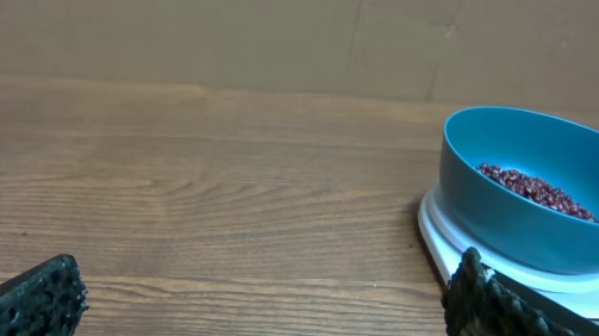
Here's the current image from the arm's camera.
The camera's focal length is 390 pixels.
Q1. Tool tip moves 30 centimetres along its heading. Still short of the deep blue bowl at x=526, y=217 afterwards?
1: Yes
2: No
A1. 2

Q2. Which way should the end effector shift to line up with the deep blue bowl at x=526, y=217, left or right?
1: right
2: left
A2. 1

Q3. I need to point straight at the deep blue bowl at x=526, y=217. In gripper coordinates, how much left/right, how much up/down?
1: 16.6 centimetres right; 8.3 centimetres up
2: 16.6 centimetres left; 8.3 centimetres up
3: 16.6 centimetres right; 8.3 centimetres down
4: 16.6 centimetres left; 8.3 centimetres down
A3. 3

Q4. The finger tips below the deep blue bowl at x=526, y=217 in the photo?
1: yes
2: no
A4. 1

